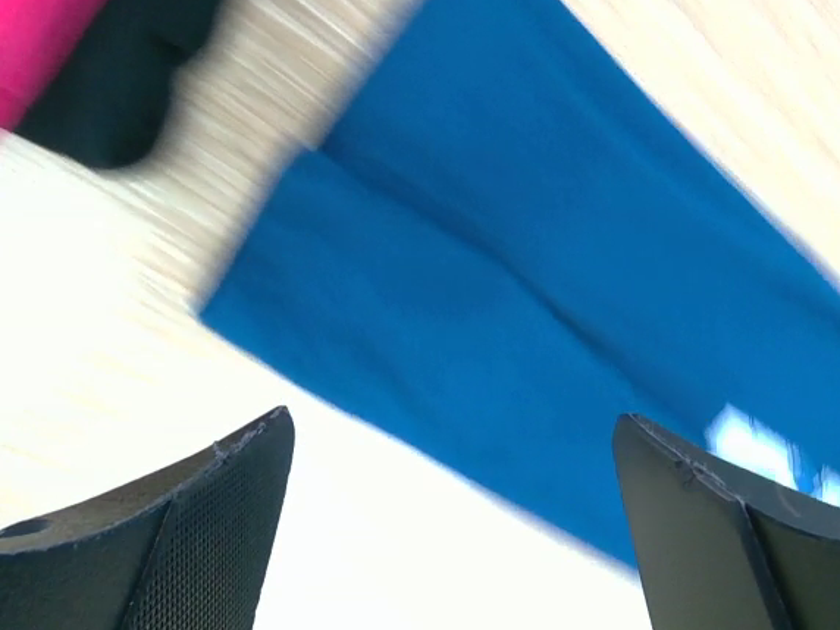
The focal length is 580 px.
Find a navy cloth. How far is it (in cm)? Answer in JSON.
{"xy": [504, 263], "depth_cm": 27.5}
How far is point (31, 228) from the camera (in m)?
0.223
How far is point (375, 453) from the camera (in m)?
0.283
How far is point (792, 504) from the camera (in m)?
0.086
